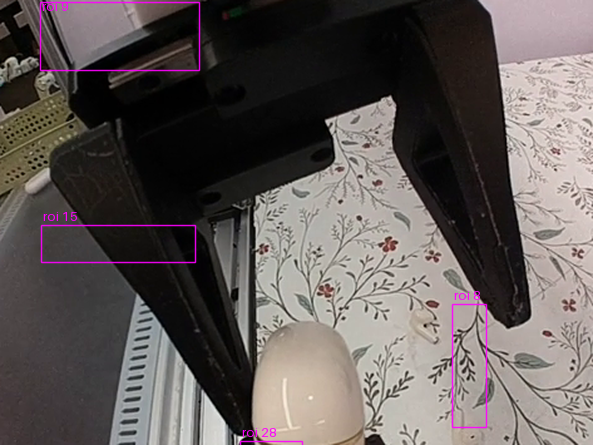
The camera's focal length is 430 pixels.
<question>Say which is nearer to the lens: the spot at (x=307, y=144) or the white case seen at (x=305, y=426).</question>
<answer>Looking at the spot at (x=307, y=144) and the white case seen at (x=305, y=426), the camera sits closer to the white case seen at (x=305, y=426).</answer>
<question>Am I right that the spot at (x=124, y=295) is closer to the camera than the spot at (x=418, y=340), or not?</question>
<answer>no</answer>
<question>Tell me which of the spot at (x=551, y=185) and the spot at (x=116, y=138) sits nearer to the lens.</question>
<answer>Looking at the spot at (x=551, y=185) and the spot at (x=116, y=138), what sits nearer the lens is the spot at (x=116, y=138).</answer>
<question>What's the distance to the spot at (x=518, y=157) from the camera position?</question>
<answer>Relative to the camera, the spot at (x=518, y=157) sits at a depth of 0.45 m.</answer>
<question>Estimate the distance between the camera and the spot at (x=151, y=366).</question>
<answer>Along the camera's viewing axis, the spot at (x=151, y=366) is 0.36 m out.</answer>
